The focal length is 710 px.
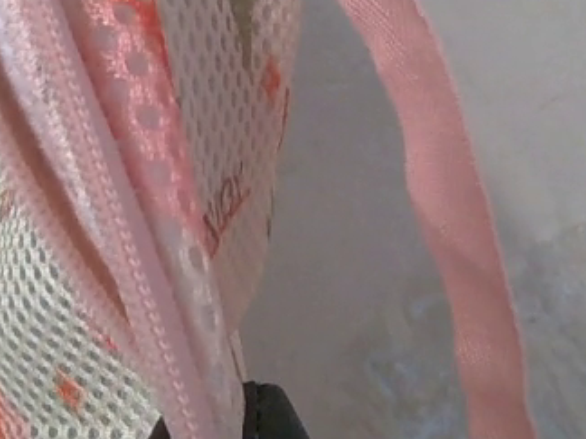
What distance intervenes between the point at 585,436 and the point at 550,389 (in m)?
0.021

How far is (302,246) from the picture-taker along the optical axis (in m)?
0.303

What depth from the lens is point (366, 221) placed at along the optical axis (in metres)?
0.316

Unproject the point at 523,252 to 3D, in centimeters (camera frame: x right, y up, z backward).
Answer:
(10.1, -1.4, -32.5)

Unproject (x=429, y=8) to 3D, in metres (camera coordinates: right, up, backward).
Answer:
(0.073, 0.115, -0.386)

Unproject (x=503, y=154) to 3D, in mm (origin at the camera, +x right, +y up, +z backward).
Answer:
(100, 32, -349)

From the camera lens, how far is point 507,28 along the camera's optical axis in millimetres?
391

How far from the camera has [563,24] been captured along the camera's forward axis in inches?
15.79

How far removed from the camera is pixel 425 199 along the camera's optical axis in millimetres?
324

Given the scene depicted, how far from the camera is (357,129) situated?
0.338 m

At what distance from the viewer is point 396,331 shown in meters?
0.294

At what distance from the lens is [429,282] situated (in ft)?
1.010

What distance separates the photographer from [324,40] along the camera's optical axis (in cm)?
36.0
